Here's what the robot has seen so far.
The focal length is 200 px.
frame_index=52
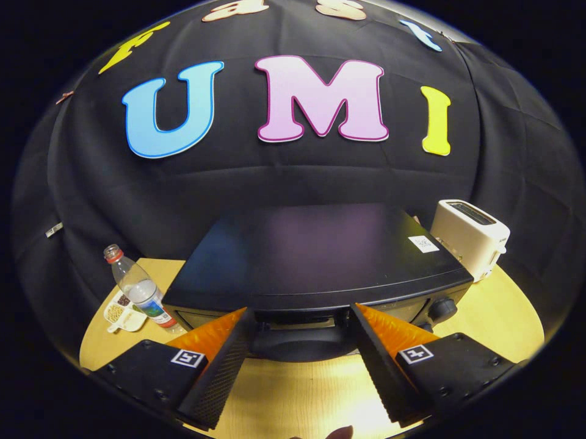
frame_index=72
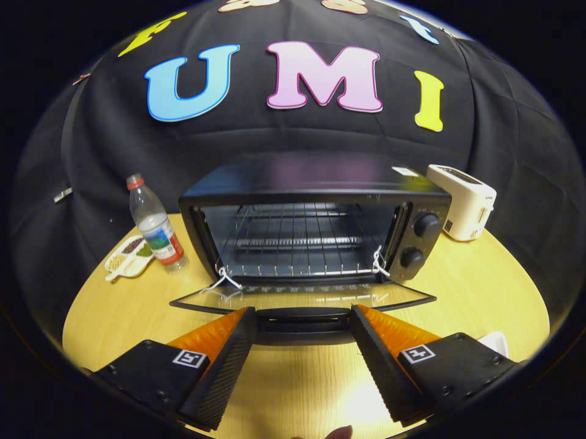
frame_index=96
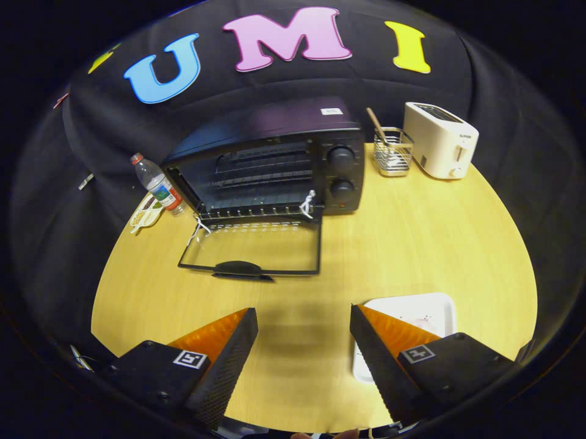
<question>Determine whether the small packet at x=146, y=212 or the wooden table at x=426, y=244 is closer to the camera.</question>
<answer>wooden table</answer>
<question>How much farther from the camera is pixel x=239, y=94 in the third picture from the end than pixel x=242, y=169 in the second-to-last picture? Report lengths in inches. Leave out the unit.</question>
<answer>4.2</answer>
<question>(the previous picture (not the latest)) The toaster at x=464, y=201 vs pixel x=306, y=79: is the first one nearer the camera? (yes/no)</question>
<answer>yes</answer>
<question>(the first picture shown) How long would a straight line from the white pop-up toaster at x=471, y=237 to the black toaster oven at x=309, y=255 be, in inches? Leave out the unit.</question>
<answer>14.7</answer>
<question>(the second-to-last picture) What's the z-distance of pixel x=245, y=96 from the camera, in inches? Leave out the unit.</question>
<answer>18.1</answer>
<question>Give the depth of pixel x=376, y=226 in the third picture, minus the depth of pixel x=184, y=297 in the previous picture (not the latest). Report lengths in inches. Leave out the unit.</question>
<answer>2.3</answer>
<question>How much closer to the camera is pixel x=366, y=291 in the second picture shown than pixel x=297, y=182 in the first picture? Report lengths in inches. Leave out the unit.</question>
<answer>8.9</answer>
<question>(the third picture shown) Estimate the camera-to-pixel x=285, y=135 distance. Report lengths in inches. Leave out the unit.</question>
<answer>9.5</answer>
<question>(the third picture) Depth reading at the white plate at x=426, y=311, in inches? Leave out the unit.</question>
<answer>8.5</answer>
